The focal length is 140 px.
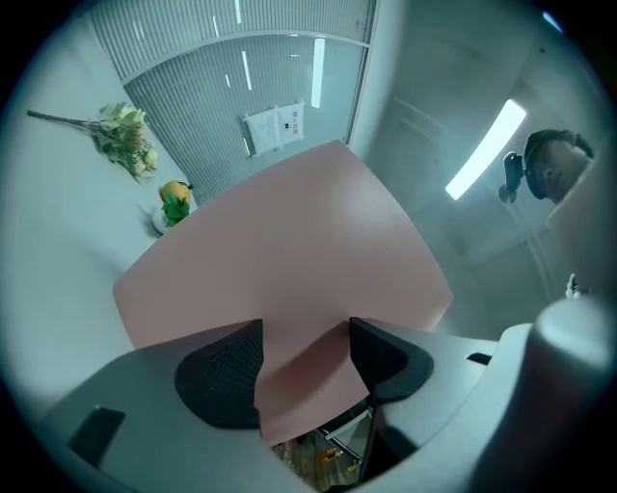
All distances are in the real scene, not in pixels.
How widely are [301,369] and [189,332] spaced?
0.087m

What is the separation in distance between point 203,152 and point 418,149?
2576 mm

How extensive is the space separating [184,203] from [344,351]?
38.9cm

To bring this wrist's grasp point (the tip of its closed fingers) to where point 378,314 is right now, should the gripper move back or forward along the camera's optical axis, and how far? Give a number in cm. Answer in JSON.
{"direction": "back", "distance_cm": 2.0}

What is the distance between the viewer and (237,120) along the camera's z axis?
0.733 meters

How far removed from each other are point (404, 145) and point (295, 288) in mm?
2696

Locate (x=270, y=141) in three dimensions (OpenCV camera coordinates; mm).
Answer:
(-293, -871, 995)

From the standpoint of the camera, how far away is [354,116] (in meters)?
1.196

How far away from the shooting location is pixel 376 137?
1.659 meters

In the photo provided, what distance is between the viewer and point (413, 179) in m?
1.939

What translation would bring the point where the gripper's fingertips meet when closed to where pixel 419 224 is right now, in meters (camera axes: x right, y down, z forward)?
(2.099, -0.506, 2.191)

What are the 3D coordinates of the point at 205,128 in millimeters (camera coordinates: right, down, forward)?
(-636, -762, 647)

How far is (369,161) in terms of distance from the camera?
207.5 cm

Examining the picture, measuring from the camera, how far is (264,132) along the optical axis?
907 millimetres

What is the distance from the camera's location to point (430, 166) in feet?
5.156

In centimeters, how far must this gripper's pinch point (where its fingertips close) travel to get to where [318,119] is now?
155.6

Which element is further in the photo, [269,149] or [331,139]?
[331,139]

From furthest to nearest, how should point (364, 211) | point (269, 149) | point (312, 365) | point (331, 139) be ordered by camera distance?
1. point (331, 139)
2. point (269, 149)
3. point (364, 211)
4. point (312, 365)

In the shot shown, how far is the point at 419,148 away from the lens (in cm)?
153.0

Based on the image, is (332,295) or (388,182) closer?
(332,295)

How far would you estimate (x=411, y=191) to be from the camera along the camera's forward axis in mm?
2091

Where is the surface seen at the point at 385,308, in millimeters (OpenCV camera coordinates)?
(55, 42, 91)

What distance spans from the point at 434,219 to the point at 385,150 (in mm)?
1443

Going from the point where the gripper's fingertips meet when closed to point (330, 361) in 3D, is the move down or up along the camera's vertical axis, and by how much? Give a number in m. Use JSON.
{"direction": "down", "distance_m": 0.022}

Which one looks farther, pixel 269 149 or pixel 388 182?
pixel 388 182

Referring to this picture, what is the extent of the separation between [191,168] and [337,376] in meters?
1.275

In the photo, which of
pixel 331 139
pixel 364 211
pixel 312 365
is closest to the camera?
pixel 312 365
